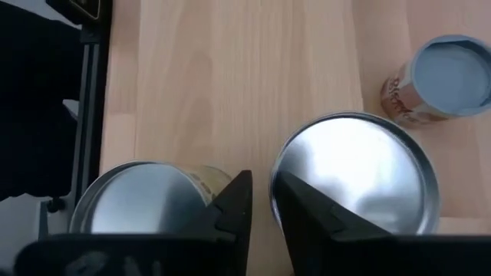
[request] What left/right and up/down correction puts the can at (437, 90) dead ahead of the jaws in inches?
[reply] Right: 5.3 inches, up: 0.9 inches.
[request] Estimate the distance from the camera to the can at (437, 90). (in inches)
[reply] 7.3 inches.
